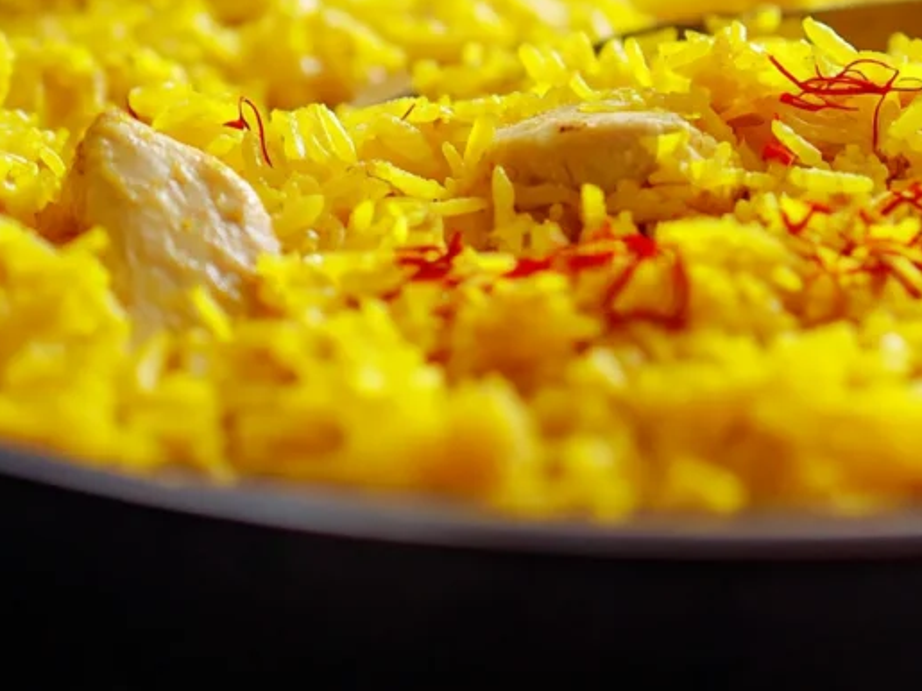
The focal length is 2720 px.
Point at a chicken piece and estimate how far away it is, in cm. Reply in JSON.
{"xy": [591, 149], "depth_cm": 38.1}
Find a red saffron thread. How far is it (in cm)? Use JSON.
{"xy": [847, 90], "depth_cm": 40.1}
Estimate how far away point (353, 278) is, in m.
0.36
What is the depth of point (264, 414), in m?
0.34
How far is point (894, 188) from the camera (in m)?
0.39
